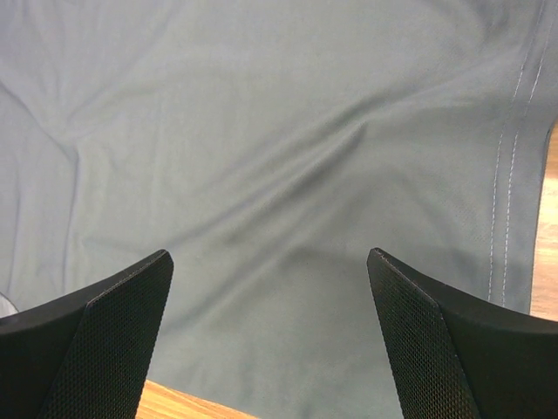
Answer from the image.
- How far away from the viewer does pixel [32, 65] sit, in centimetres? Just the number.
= 33.4
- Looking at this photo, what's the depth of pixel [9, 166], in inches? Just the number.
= 13.9
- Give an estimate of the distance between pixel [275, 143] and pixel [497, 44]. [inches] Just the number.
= 5.3
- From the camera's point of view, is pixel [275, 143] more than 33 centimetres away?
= No.
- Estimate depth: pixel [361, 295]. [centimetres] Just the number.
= 20.6
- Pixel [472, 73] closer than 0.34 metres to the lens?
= Yes.
